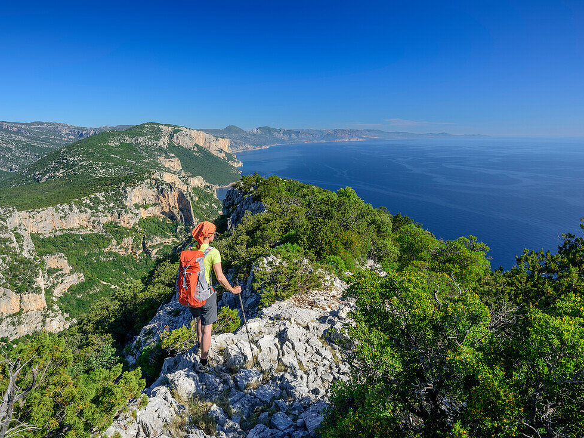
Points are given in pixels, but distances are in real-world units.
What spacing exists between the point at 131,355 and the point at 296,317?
1509 centimetres

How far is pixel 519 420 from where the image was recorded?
5.08 meters

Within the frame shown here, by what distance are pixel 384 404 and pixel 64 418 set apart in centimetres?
788

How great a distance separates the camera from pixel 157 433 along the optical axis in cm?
700

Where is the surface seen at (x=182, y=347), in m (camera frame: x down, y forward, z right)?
(6.36, 12.12, -5.39)

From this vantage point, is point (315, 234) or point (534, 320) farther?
point (315, 234)

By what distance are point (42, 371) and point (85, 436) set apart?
2.69 meters

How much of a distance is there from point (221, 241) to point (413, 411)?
2937cm

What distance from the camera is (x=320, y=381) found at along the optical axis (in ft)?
32.5

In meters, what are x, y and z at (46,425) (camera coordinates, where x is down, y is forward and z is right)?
(4.85, 5.68, -5.74)

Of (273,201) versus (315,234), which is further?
(273,201)

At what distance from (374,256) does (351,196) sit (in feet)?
67.1

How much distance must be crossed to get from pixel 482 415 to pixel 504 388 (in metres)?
0.73

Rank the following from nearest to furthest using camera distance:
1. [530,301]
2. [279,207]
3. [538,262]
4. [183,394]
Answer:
[183,394] < [530,301] < [538,262] < [279,207]

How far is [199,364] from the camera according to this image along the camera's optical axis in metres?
9.41

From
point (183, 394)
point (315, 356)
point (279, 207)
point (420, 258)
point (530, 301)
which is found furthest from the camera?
point (279, 207)

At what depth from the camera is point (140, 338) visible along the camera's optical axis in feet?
72.7

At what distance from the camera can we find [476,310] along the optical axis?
6840 millimetres

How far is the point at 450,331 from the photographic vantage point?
6.63 meters

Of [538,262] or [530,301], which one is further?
[538,262]

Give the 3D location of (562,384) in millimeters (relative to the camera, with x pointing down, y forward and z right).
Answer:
(3609, 5538, 5867)

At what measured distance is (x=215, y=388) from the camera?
885cm

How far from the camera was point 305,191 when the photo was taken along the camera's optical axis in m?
48.2
